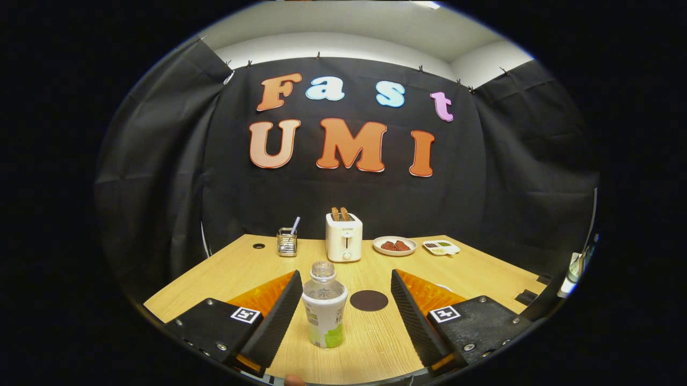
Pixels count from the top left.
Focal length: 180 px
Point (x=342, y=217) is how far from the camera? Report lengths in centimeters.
66.0 centimeters
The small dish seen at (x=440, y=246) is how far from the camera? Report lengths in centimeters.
64.7 centimeters
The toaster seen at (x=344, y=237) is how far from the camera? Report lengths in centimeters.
54.4 centimeters
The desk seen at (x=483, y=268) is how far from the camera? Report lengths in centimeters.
41.2 centimeters
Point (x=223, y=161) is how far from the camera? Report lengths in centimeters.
77.1 centimeters
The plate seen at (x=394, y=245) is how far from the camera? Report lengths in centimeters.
67.5 centimeters
